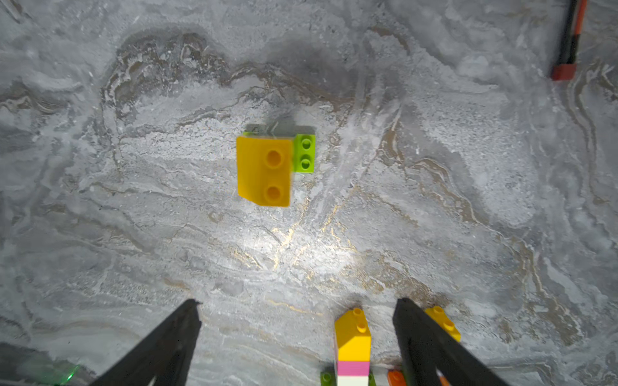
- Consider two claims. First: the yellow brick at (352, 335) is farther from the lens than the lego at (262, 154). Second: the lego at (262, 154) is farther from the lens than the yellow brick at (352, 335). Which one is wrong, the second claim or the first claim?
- The second claim.
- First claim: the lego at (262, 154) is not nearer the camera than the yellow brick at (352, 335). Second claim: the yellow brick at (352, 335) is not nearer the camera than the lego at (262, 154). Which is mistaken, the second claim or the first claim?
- The first claim.
